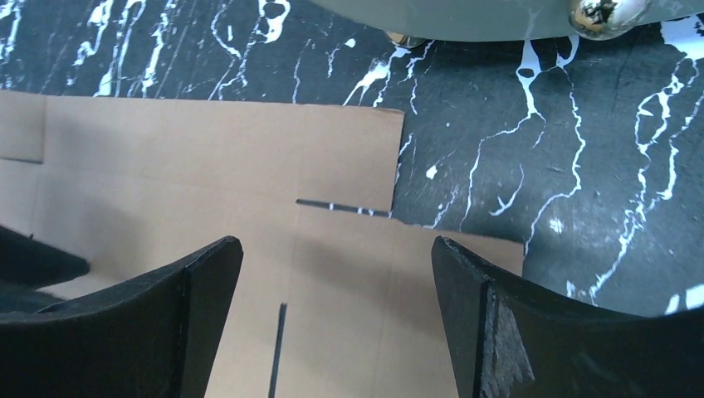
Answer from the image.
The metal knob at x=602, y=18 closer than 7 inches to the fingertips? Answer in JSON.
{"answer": true}
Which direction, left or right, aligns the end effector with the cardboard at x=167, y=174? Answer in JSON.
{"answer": "left"}
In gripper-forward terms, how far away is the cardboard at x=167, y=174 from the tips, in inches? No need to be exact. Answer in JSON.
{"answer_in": 4}
